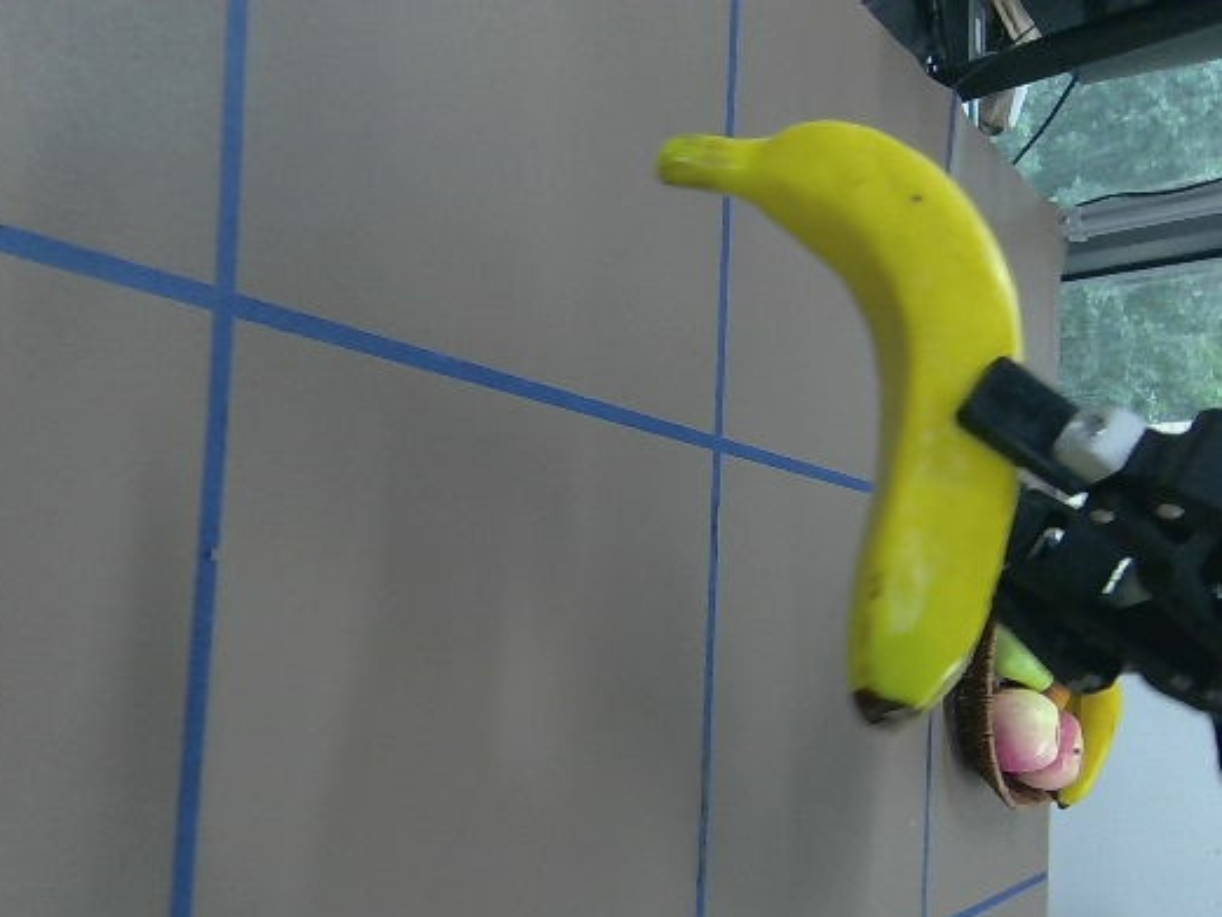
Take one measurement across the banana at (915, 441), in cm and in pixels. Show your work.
Physical size ≈ 17.6 cm
Edge pixels: (798, 127), (983, 623)
Size in pixels = sqrt((983 - 798)^2 + (623 - 127)^2) = 529 px
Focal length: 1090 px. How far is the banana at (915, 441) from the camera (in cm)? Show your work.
Depth = focal length * physical size / size in pixels = 1090 * 17.6 / 529 = 36.3 cm
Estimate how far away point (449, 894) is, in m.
0.54
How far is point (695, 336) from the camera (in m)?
0.71
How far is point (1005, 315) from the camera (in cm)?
34.7
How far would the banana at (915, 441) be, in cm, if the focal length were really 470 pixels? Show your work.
Depth = focal length * physical size / size in pixels = 470 * 17.6 / 529 = 15.6 cm
